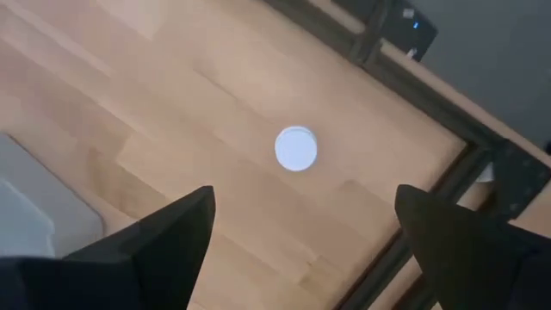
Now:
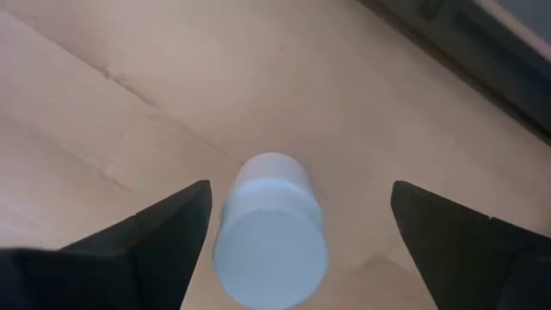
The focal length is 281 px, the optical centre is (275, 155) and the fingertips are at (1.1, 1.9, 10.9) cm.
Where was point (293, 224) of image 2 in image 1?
[305, 142]
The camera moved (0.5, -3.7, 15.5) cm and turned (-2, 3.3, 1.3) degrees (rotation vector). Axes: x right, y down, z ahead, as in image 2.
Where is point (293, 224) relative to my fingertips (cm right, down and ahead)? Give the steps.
Match in image 1: (305, 142)
Lens distortion: small
With the camera's turn undone = (305, 142) rotated by (2, -3.3, -1.3) degrees = (288, 132)
Disparity in y = 132 - 224 = -92 px
Pixels from centre = 132 - 155 = -23 px
Depth = (focal length · move down - pixels from centre · move ahead) / disparity = (281 · (-3.7) - (-23) · 15.5) / (-92) = (-1039.7 - (-356.5)) / (-92) = -683.2 / (-92) = 7.4 cm
Right of the camera = (x - centre x) · depth / focal length = (293 - 275) · 7.4 / 281 = 0.5 cm
Down from the camera = (y - centre y) · depth / focal length = (224 - 155) · 7.4 / 281 = 1.8 cm
Offset = (right, down, depth) - fingertips = (0.5, 1.8, 7.4) - (1.1, 1.9, 10.9) = (-0.6, -0.1, -3.5) cm
Between the fingers? maybe
